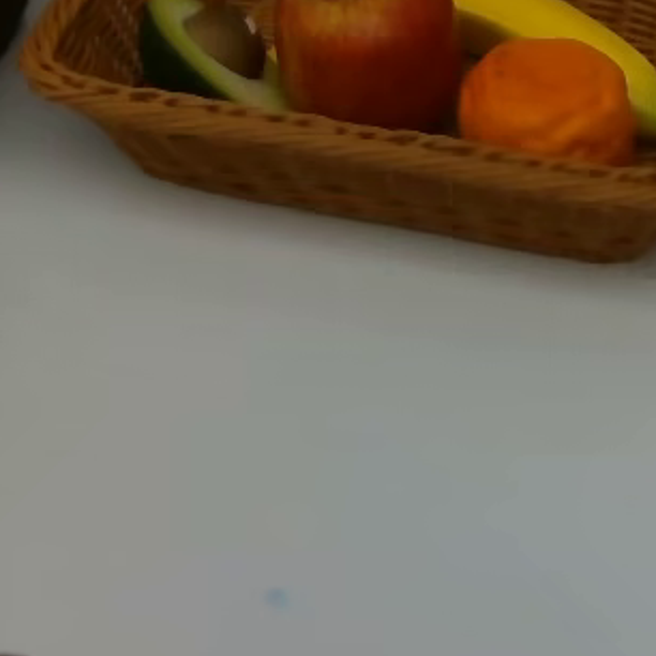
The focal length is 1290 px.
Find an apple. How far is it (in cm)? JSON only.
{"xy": [365, 35], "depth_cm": 52.5}
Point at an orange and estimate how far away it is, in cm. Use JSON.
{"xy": [552, 99], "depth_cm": 52.4}
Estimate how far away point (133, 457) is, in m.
0.475
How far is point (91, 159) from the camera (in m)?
0.590
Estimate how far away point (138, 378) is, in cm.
50.2
